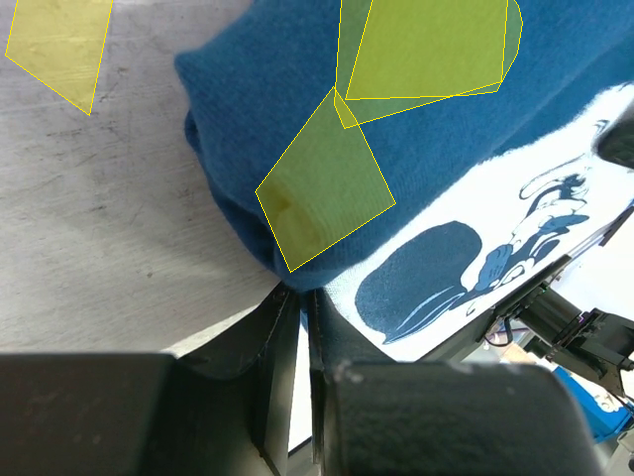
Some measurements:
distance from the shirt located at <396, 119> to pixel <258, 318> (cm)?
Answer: 6.0 centimetres.
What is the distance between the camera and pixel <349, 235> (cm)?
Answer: 9.6 centimetres.
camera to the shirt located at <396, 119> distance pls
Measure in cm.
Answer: 9.2 centimetres.
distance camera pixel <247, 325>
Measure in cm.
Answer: 9.5 centimetres.
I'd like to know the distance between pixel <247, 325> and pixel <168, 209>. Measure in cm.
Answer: 3.4 centimetres.
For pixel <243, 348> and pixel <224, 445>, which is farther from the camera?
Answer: Pixel <243, 348>.
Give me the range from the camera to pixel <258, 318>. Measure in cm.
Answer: 10.0 centimetres.
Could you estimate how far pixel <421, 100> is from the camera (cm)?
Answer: 9.3 centimetres.
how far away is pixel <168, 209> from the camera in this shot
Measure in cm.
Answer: 9.6 centimetres.
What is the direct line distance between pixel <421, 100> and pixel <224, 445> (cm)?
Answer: 8.3 centimetres.
